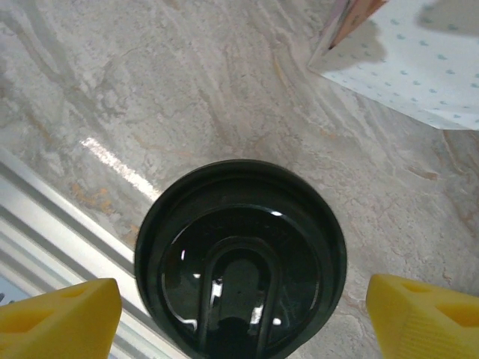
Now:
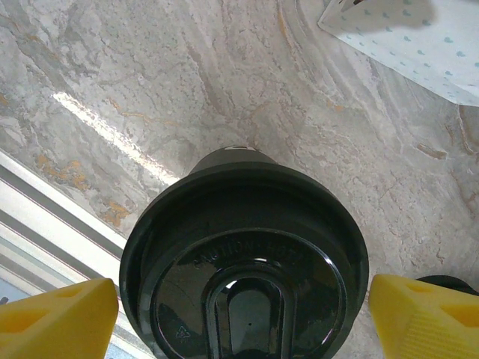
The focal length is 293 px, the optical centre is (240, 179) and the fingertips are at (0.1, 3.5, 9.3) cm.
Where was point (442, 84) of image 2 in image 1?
[418, 111]
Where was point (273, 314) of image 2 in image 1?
[258, 287]
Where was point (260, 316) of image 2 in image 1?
[249, 286]
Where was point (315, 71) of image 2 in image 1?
[308, 105]
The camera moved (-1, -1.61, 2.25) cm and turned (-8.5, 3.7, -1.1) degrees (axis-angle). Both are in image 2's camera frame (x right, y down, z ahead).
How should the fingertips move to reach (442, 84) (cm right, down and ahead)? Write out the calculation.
Same point in image 1: (418, 111)
Lens distortion: small
With the camera's turn undone = (418, 111) rotated by (8.5, -3.7, 1.1) degrees = (402, 70)
Disparity in x = 402 − 442 = -40 px
Pixels from centre = 402 − 240 = 162 px
Depth = (focal length × move right − pixels from centre × move ahead) / disparity = (293 × (-1) − 162 × 2.25) / (-40) = (-293 − 364.5) / (-40) = -657.5 / (-40) = 16.4 cm
Right of the camera ≈ 11.5 cm
Down from the camera ≈ -5.4 cm
Offset = (right, down, depth) − fingertips = (11.5, -5.4, 16.4) − (0.1, 3.5, 9.3) = (11.4, -8.9, 7.1) cm
Between the fingers? no
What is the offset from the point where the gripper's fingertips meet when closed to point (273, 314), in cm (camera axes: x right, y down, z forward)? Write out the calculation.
Same point in image 1: (258, 287)
Lens distortion: small
With the camera's turn undone = (258, 287) rotated by (8.5, -3.7, 1.1) degrees = (237, 240)
Disparity in y = 240 − 314 = -74 px
Pixels from centre = 240 − 179 = 61 px
Depth = (focal length × move down − pixels from centre × move ahead) / disparity = (293 × (-1.61) − 61 × 2.25) / (-74) = (-471.73 − 137.25) / (-74) = -608.98 / (-74) = 8.2 cm
Right of the camera = (x − centre x) × depth / focal length = (273 − 240) × 8.2 / 293 = 0.9 cm
Down from the camera = (y − centre y) × depth / focal length = (314 − 179) × 8.2 / 293 = 3.8 cm
Offset = (right, down, depth) − fingertips = (0.9, 3.8, 8.2) − (0.1, 3.5, 9.3) = (0.8, 0.3, -1.1) cm
Between the fingers? yes
